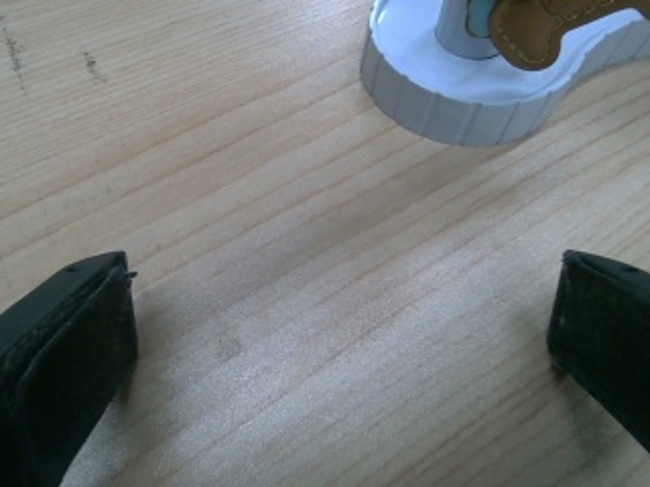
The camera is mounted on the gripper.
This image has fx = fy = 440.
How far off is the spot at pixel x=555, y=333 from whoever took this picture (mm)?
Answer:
91 mm.
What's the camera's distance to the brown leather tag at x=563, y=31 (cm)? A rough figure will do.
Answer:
10 cm.
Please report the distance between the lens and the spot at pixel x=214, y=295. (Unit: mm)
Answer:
99 mm.
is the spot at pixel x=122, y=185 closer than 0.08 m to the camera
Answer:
No.
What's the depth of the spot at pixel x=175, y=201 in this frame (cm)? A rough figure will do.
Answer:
11 cm.
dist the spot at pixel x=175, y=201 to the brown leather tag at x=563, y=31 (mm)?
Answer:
97 mm.
